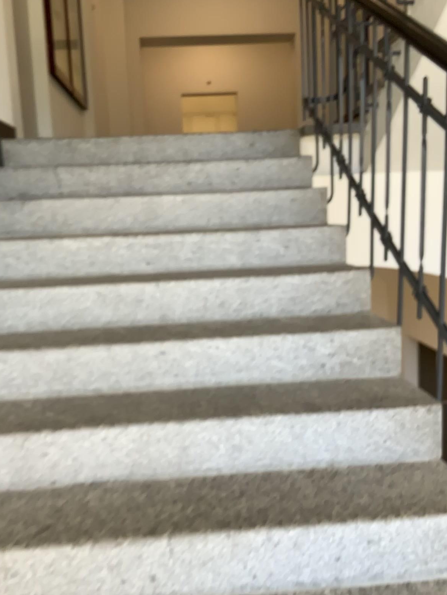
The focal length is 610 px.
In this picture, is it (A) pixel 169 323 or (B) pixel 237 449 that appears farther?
(A) pixel 169 323

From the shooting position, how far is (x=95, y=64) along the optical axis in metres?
2.72

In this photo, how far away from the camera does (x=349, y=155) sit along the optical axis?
7.37 ft

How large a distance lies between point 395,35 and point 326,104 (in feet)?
2.13

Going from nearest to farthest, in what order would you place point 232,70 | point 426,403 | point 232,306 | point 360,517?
point 360,517 < point 426,403 < point 232,306 < point 232,70

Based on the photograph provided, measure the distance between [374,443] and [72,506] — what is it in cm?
81

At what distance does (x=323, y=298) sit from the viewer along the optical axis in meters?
1.93

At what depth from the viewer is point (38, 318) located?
149cm

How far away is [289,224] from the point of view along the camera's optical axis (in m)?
2.28

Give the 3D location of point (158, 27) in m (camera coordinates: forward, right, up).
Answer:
(3.21, -0.34, 1.40)

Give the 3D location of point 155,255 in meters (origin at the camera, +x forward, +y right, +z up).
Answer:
(1.89, -0.21, 0.13)

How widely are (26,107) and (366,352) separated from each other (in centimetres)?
212

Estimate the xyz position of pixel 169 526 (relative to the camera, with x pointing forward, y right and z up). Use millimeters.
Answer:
(1428, -126, -535)

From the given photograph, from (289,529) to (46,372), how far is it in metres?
0.90

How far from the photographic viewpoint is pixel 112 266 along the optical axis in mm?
1974

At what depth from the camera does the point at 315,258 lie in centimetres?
209

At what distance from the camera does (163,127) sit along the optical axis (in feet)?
7.69

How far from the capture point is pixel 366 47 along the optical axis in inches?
91.5

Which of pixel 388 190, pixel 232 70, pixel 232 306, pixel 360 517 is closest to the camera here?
pixel 360 517

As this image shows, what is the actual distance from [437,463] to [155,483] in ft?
2.41

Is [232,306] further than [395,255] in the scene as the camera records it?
Yes

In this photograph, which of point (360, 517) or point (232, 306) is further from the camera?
point (232, 306)

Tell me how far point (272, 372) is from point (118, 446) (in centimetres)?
58
